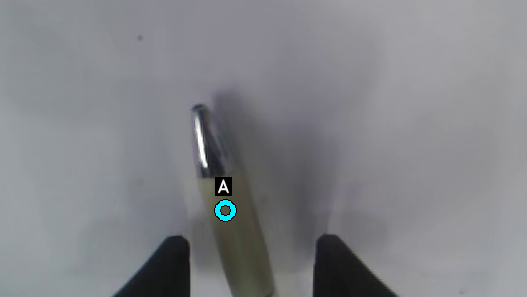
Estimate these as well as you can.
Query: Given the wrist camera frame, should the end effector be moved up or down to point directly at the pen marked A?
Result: Up.
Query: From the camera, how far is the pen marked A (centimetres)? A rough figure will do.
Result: 11 centimetres.
